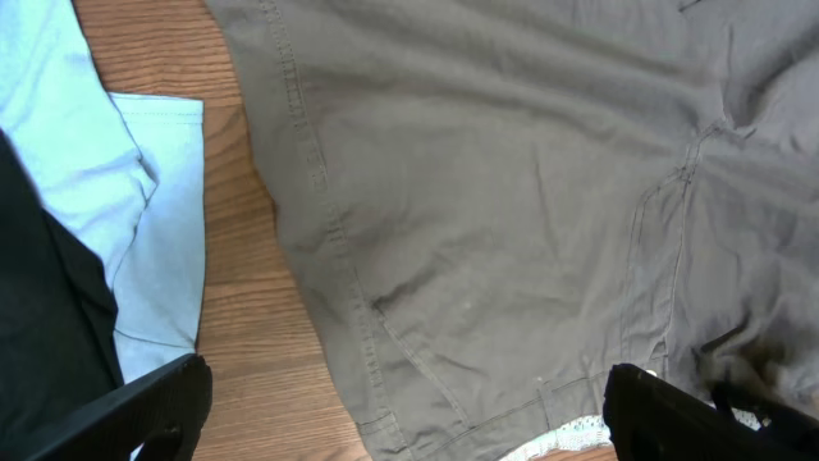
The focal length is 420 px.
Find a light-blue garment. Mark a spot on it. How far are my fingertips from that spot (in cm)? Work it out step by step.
Where the fingertips would meet: pixel (407, 378), depth ≈ 9.5 cm
Light-blue garment: pixel (106, 146), depth ≈ 27.0 cm
Forward = object depth − fingertip depth = 27.0 − 9.5 = 17.5 cm
Right of the fingertips ≈ -19.9 cm
Down from the fingertips ≈ -9.0 cm
Distance = √(forward² + right² + down²) = √(17.5² + (-19.9)² + (-9.0)²) = 28.0 cm
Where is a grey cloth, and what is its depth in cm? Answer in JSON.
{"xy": [539, 161], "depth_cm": 32.2}
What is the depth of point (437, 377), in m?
0.35
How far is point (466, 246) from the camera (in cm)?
32.9
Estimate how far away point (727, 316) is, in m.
0.38
